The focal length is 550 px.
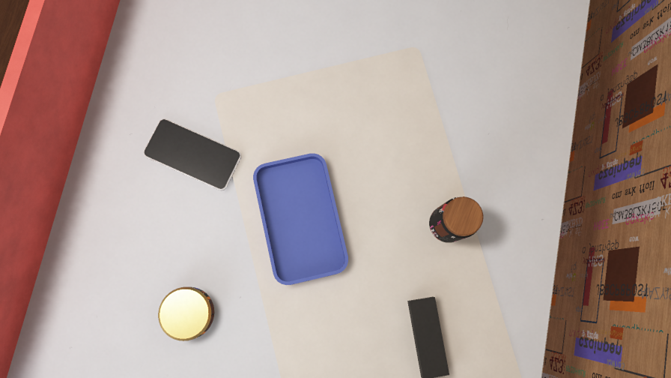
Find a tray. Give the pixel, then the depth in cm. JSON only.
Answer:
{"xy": [299, 219], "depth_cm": 93.9}

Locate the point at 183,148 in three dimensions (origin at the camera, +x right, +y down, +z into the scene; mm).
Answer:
(-264, -70, 949)

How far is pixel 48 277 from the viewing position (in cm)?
91.2

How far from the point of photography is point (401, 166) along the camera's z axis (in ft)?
3.17

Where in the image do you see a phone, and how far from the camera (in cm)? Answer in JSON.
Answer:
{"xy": [192, 154], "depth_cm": 94.7}

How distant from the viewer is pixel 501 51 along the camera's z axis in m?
1.01

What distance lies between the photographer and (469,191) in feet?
3.16

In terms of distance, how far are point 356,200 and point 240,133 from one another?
0.777ft

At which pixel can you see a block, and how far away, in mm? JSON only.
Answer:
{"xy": [428, 337], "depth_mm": 893}

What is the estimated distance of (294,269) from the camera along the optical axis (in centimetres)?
92.4

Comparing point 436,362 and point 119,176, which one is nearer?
point 436,362

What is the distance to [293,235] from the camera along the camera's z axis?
934 mm

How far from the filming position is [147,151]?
0.95m

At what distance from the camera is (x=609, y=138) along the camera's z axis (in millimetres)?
1275

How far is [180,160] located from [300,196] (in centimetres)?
21.6

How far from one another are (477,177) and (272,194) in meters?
0.36

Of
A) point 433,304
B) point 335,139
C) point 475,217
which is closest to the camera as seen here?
point 475,217

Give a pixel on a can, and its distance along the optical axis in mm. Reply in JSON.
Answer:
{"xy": [186, 313], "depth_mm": 875}

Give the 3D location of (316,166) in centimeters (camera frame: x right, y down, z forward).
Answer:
(-3.3, -3.9, 95.6)

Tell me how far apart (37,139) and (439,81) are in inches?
26.53

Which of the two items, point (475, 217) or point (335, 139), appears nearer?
point (475, 217)
